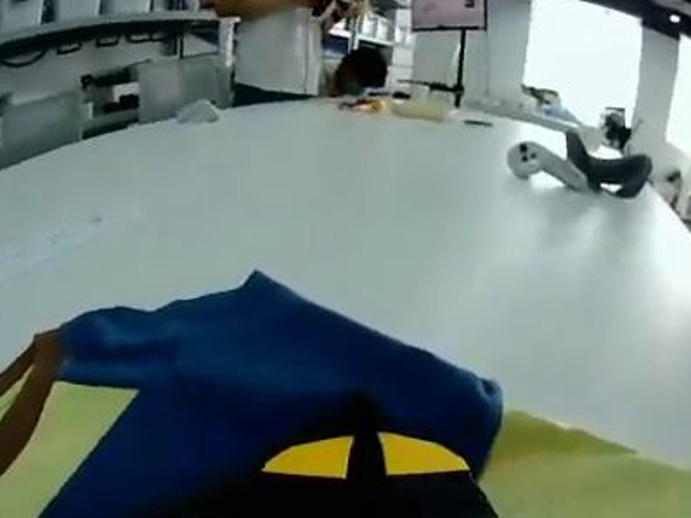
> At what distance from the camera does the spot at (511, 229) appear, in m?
approx. 0.308 meters
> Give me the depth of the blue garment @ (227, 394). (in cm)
approx. 13.2 centimeters
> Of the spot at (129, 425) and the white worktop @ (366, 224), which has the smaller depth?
the spot at (129, 425)
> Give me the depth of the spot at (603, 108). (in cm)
approx. 388.7 centimeters
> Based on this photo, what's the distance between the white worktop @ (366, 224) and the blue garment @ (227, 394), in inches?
approx. 7.5 inches
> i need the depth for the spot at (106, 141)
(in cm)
approx. 63.0 centimeters
